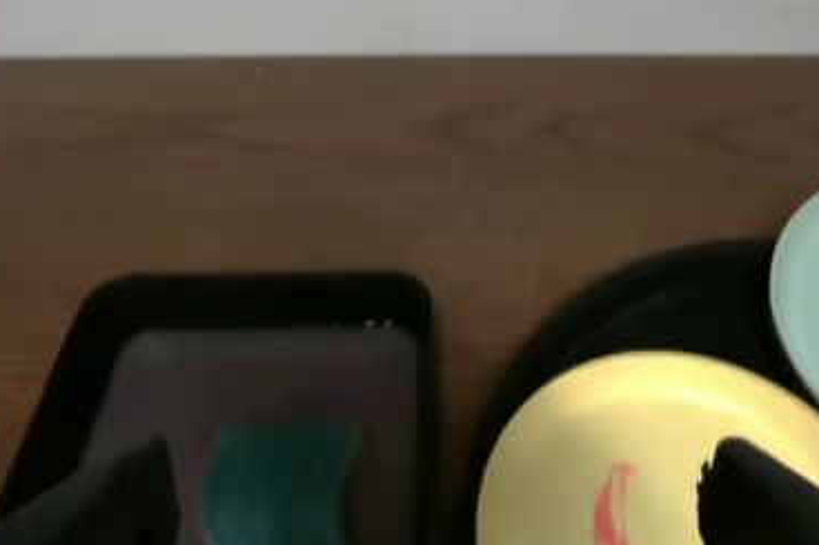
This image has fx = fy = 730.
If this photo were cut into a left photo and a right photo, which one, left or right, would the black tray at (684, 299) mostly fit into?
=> right
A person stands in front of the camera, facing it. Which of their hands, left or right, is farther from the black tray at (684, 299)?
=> right
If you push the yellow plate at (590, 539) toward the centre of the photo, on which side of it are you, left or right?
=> right
